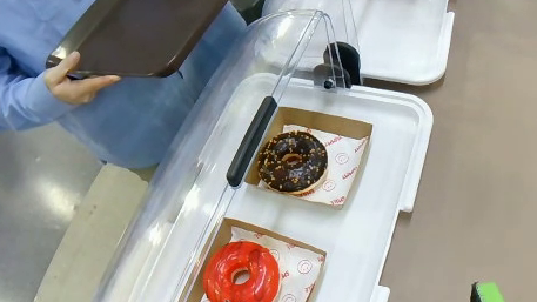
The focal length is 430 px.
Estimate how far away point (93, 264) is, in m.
1.526
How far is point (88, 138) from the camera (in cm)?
66.9
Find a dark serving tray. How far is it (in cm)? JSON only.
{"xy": [145, 25], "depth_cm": 51.5}
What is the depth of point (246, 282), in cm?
46.9
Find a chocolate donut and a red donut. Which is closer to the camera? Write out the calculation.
Chocolate donut: at (294, 160), depth ≈ 55.6 cm
Red donut: at (254, 295), depth ≈ 46.1 cm
Depths: 46.1 < 55.6
Answer: red donut
